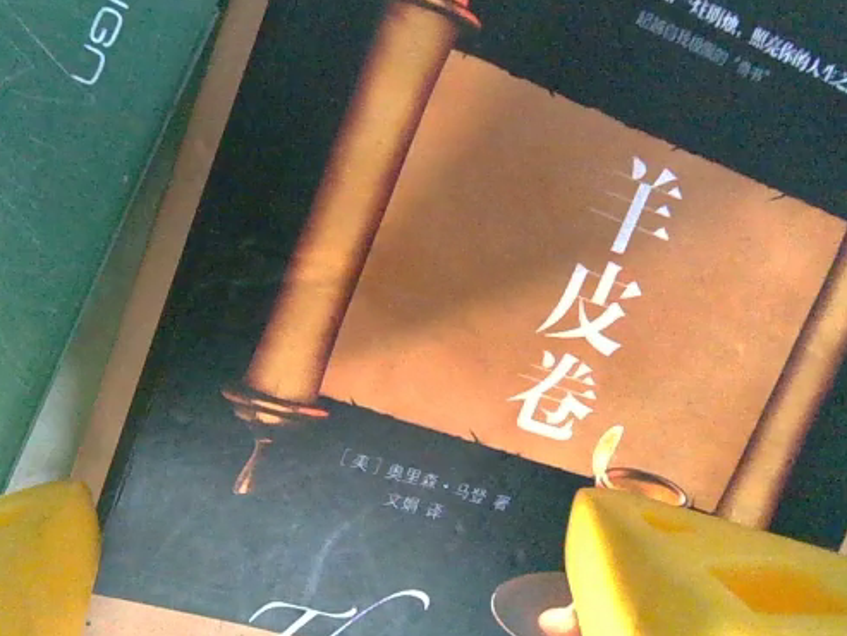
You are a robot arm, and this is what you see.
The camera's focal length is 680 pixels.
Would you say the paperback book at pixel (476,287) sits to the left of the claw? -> No
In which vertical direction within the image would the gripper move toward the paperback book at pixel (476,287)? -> Up
